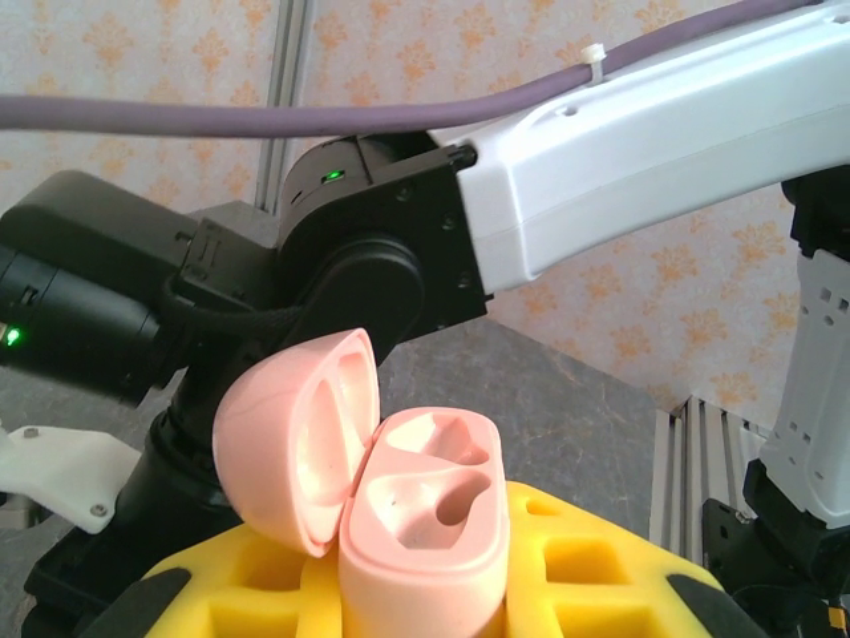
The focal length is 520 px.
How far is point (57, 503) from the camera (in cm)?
20.3
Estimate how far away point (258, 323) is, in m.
0.166
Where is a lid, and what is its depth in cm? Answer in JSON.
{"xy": [296, 419], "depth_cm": 6.1}
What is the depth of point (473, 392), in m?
0.586
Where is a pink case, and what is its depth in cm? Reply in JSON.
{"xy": [415, 488], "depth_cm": 7.0}
